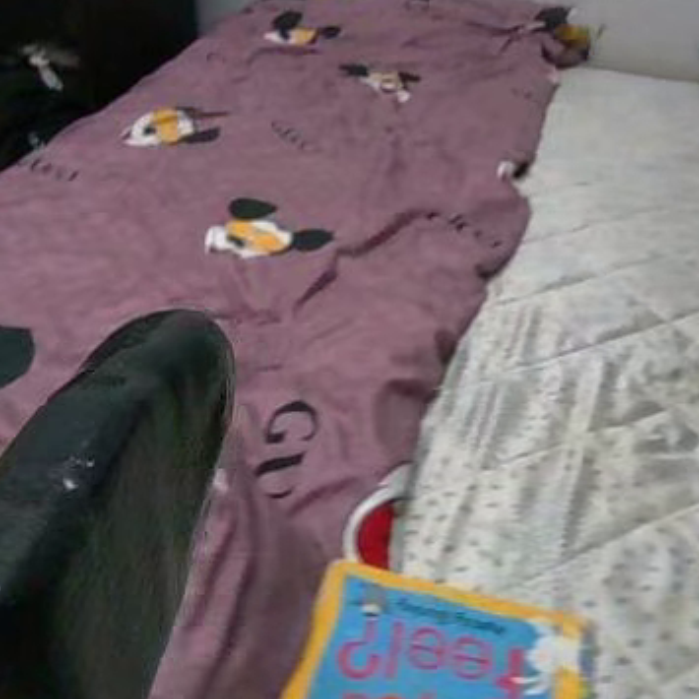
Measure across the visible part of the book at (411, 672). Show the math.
Actual size ≈ 16.1 cm
Endpoints: (296, 672), (581, 672)
Size in the image = 581 - 296 = 285 px
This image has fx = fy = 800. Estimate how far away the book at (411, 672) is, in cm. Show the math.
Depth = focal length * actual size / size in the image = 800 * 16.1 / 285 = 45.2 cm
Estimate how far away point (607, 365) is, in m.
0.70
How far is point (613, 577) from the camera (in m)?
0.52
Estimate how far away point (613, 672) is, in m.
0.47
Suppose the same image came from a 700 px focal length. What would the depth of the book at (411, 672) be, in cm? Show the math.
Depth = focal length * actual size / size in the image = 700 * 16.1 / 285 = 39.5 cm
